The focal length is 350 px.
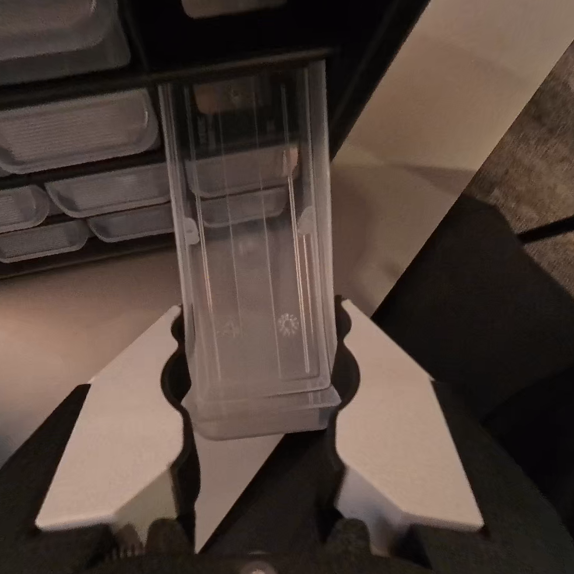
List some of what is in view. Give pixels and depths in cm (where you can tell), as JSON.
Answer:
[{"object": "clear plastic drawer", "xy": [250, 265]}, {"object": "black cabinet", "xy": [137, 69], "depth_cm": 11.2}]

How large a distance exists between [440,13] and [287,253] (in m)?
0.293

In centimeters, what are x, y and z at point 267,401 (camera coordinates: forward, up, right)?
(12.4, -4.4, -0.8)

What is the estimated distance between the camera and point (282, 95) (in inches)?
5.48

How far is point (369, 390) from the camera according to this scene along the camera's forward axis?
0.087 m

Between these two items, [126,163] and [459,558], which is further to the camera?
[126,163]

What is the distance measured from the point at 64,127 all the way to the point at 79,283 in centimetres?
16.1

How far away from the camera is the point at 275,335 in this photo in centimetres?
13.1

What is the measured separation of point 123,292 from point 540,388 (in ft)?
1.106

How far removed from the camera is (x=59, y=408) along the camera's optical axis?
7.5cm

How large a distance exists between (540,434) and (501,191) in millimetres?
1016

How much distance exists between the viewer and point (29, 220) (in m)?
0.157

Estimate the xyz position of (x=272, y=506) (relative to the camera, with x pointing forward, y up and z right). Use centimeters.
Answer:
(25.0, -17.2, -1.2)

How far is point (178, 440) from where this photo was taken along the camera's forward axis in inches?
2.72

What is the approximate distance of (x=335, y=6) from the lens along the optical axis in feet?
0.384

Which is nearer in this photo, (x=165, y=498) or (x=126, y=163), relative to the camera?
(x=165, y=498)

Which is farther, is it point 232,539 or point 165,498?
point 232,539

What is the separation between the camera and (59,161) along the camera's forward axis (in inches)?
4.90
